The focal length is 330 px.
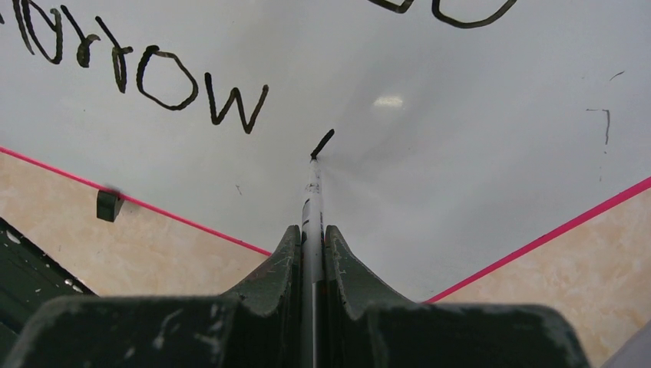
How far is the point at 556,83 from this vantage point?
132 mm

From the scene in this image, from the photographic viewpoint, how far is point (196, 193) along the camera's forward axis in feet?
0.789

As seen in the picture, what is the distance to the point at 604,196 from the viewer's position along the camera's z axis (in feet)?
0.548

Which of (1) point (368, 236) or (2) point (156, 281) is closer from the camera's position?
(1) point (368, 236)

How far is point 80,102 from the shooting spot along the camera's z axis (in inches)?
7.80

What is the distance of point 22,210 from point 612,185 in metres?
0.421

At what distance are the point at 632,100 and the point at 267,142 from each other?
0.167 metres

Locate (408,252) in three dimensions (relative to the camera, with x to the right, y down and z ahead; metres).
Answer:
(0.060, 0.048, 0.240)

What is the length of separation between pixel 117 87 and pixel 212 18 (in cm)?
8.1

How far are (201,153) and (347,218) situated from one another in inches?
4.09

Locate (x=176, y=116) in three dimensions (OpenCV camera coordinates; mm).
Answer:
(-86, -41, 190)

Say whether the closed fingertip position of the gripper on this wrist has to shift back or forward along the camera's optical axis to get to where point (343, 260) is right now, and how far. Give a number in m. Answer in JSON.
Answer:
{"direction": "back", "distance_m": 0.052}

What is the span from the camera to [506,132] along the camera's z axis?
15.1 cm

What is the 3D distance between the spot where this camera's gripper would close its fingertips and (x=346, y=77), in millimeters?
71

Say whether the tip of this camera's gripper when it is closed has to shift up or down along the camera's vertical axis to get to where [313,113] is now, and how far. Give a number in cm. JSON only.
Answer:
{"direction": "up", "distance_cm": 5.8}

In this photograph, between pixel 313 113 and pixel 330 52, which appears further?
pixel 313 113

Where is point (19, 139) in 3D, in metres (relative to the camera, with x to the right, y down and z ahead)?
(-0.222, -0.034, 0.237)

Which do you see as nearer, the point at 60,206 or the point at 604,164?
the point at 604,164

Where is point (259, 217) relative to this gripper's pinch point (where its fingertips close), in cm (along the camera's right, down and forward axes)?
(-4.5, 0.2, 9.8)

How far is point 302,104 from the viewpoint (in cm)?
16.5

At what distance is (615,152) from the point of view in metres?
0.148

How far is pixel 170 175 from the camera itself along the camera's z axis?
9.08 inches

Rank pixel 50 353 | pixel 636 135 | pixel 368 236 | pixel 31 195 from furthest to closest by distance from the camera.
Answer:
pixel 31 195 → pixel 368 236 → pixel 636 135 → pixel 50 353

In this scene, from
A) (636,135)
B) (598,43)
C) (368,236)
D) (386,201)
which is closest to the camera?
(598,43)

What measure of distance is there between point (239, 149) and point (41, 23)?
11.3 centimetres

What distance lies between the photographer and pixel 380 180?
0.631ft

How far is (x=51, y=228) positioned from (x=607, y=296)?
563mm
